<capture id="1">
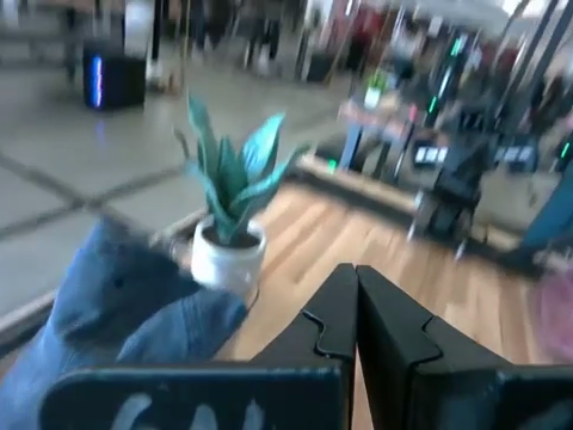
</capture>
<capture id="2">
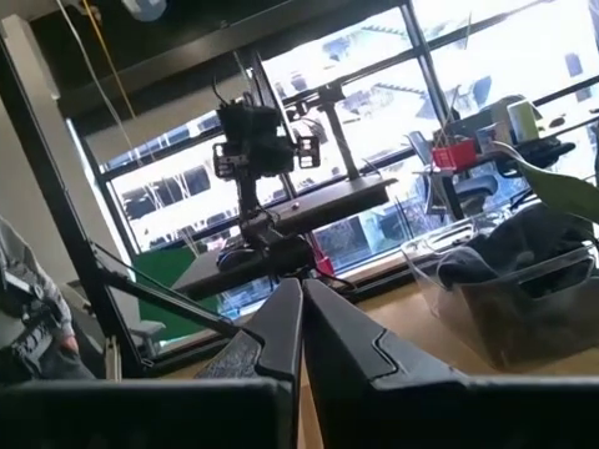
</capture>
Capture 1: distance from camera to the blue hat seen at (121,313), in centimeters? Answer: Roughly 34.5 centimetres.
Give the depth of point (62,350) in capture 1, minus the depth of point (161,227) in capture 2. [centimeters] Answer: -311.0 centimetres.
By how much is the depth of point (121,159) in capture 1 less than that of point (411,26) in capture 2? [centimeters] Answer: 89.1 centimetres.
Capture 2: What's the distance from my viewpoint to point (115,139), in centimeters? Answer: Roughly 319.9 centimetres.
